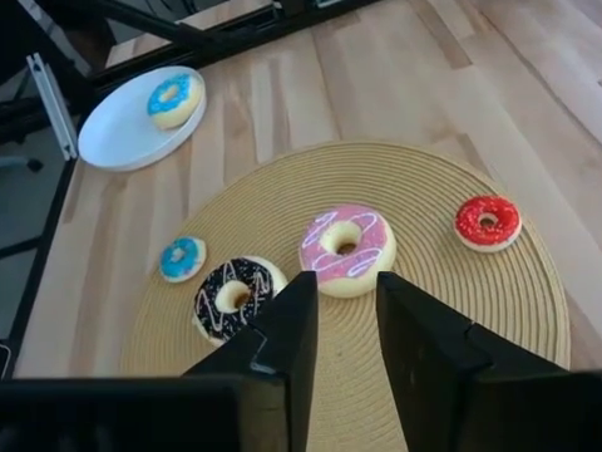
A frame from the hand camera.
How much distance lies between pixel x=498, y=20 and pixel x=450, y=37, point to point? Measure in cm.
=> My estimate is 5.8 cm.
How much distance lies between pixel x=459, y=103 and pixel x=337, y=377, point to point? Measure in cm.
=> My estimate is 30.2 cm.
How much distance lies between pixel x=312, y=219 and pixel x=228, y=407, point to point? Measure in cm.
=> My estimate is 36.0 cm.
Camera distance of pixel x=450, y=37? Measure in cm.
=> The camera is 48.5 cm from pixel x=450, y=37.
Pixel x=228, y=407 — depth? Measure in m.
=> 0.035 m.
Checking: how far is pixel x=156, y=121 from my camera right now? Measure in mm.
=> Roughly 538 mm.
